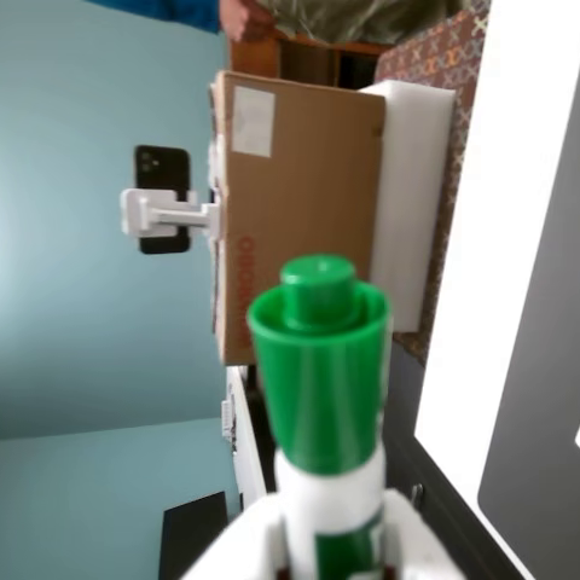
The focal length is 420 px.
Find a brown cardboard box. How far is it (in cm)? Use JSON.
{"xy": [301, 144], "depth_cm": 62.6}
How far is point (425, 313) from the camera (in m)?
0.775
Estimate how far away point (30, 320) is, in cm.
268.1
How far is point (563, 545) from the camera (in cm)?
30.9
